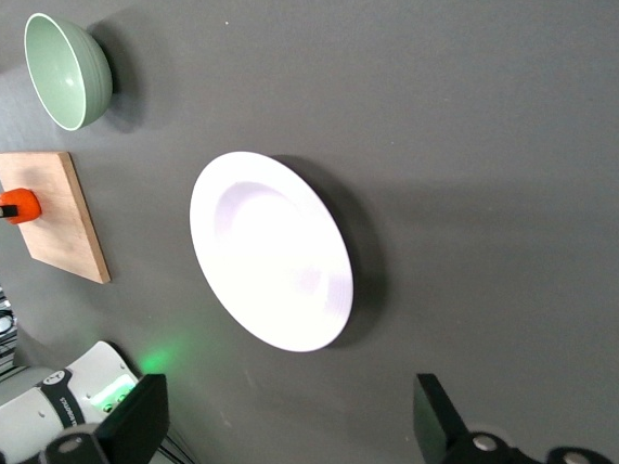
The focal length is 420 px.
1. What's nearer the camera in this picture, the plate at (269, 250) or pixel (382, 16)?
Pixel (382, 16) is the nearer one.
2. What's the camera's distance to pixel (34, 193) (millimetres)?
798mm.
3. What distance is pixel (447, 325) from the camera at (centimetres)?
It's about 36.8cm away.
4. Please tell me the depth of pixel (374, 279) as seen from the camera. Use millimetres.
397mm, roughly.
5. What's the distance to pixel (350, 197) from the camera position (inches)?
Pixel (350, 197) sits about 15.0in away.
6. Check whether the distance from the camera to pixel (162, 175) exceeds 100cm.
no
